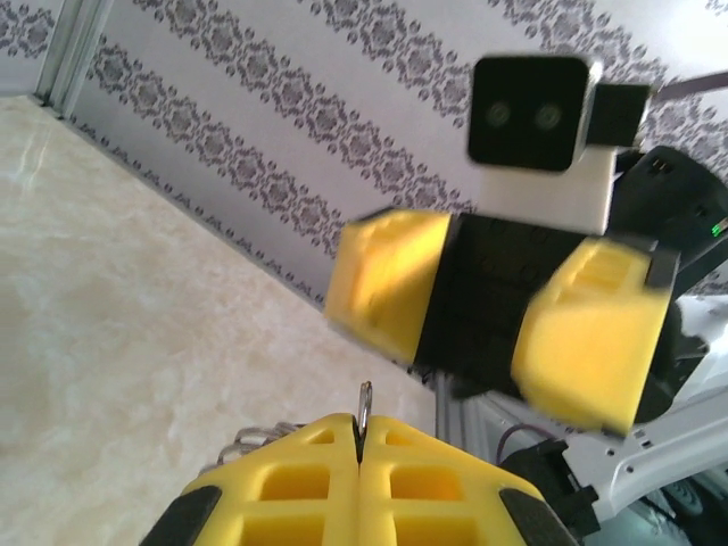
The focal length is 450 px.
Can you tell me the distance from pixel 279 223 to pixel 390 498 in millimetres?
664

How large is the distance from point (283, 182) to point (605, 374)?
24.46 inches

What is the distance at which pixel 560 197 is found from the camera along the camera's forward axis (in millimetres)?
173

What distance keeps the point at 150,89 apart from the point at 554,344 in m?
0.719

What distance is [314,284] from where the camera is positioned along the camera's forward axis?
734 mm

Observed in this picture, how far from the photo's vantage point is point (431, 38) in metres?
0.568

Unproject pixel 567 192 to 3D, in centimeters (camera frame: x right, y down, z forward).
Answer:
(8.1, -3.2, 17.1)

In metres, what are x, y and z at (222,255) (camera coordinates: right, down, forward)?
(-0.180, -0.029, 0.600)

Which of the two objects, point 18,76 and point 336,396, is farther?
point 18,76

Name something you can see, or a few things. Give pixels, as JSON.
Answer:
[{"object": "keyring", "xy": [365, 399]}]

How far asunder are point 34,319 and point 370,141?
451 millimetres

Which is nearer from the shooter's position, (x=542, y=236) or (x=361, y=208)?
(x=542, y=236)

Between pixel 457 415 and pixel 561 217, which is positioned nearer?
pixel 561 217

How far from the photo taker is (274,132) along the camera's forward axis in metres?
0.651

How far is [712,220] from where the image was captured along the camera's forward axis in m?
0.204

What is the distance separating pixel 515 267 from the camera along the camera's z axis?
174mm

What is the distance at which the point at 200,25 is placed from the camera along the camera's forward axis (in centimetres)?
61.0

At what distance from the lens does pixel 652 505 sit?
84.1 centimetres
